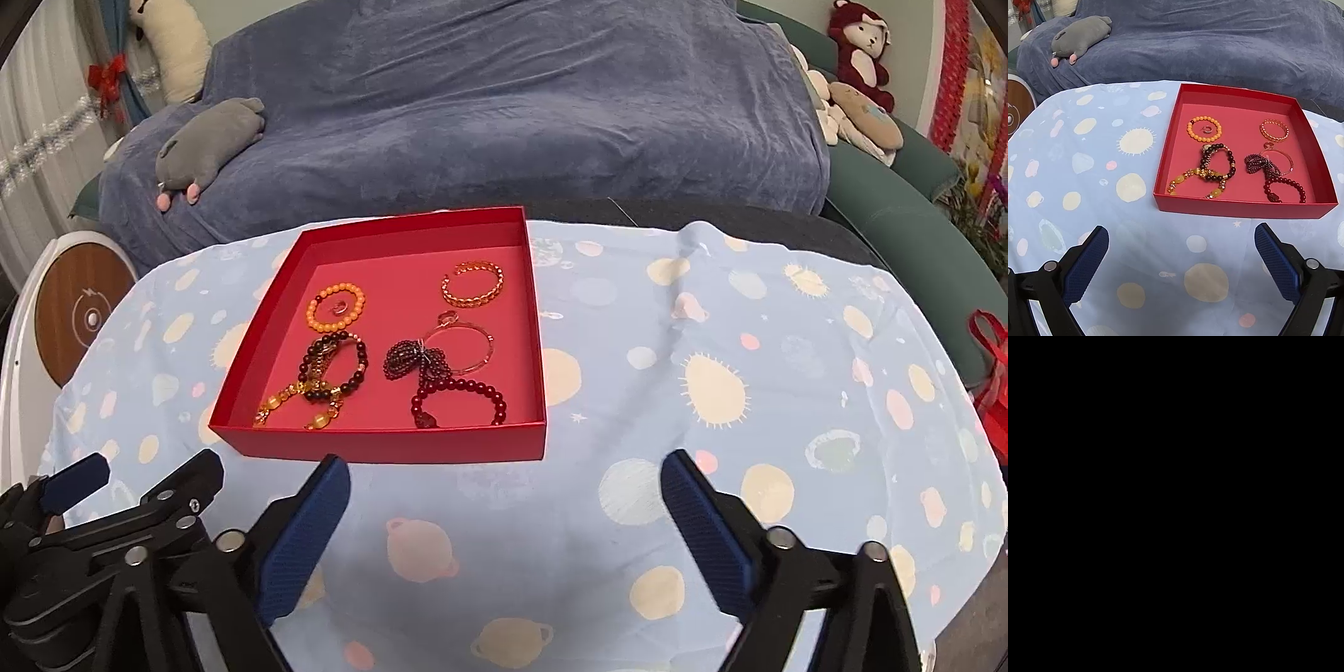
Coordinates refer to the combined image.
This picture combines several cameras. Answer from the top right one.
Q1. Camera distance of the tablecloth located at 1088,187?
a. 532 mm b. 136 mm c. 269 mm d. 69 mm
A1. c

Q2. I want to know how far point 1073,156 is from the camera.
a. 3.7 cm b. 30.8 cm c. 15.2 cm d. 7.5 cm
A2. b

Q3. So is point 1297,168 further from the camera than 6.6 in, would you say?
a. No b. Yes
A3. b

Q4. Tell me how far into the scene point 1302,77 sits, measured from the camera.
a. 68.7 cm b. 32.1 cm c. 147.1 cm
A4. a

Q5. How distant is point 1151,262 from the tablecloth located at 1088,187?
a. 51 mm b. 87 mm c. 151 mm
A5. c

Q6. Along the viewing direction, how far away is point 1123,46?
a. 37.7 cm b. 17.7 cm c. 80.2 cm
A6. c

